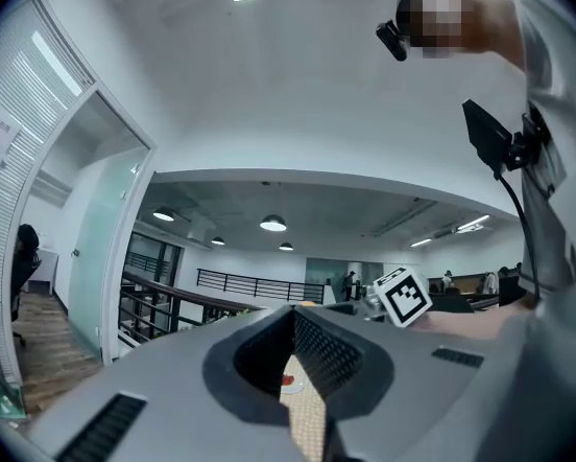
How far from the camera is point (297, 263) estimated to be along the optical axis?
271.54 inches

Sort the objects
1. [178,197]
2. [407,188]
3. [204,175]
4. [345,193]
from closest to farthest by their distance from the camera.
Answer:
[407,188]
[204,175]
[345,193]
[178,197]

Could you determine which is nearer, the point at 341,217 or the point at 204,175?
the point at 204,175

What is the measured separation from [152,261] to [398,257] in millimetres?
10974

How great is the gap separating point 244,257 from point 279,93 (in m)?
6.42

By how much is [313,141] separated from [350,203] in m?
3.50

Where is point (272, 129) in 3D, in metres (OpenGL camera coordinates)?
(-0.170, 1.128, -1.557)

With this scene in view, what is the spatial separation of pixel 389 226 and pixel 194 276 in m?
8.99

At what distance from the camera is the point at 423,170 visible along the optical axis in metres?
1.32

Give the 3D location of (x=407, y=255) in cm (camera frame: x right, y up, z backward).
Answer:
(581.6, -122.8, -657.0)

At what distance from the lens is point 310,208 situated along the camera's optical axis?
5.09 m

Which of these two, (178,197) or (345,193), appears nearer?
(345,193)

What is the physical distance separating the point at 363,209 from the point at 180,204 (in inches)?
243.27

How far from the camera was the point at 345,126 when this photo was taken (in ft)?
4.98

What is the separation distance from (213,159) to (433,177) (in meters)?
2.38

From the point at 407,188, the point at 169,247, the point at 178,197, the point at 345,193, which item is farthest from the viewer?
the point at 169,247

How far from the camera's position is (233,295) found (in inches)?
273.46

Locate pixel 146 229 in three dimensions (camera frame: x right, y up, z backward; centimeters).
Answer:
(-477.6, 2.6, -430.0)

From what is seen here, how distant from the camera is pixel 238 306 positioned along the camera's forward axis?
3.729 ft

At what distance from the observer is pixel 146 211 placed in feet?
12.46

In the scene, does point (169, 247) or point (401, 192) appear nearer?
point (401, 192)

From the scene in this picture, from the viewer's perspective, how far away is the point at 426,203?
12.047 ft

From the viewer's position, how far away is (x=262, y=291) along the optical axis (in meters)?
6.96
